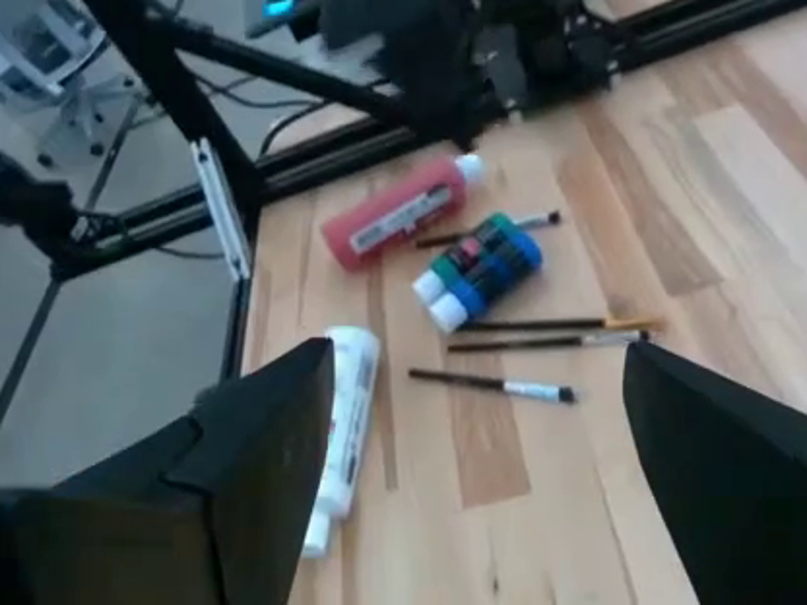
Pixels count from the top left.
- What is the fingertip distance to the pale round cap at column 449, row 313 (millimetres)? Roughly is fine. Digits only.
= 384
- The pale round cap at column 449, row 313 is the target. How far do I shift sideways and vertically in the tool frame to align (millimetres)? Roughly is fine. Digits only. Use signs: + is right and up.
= (11, -157)
